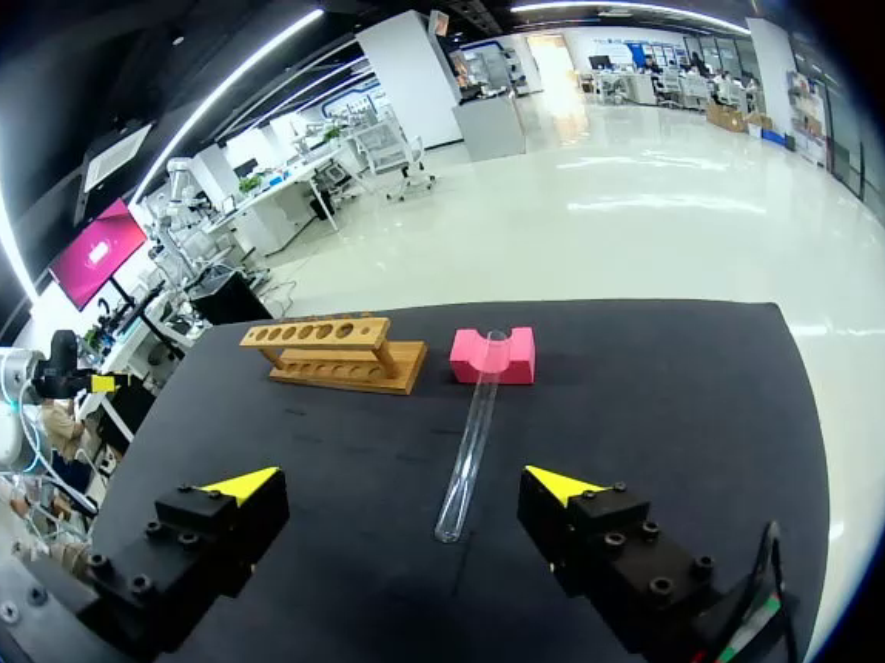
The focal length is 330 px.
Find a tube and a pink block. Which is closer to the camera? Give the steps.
Tube: at (452, 515), depth ≈ 24.9 cm
Pink block: at (514, 363), depth ≈ 29.0 cm
Comparison: 24.9 < 29.0
Closer to the camera: tube
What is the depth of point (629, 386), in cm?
25.7
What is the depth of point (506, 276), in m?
1.757
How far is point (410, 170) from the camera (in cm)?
320.8
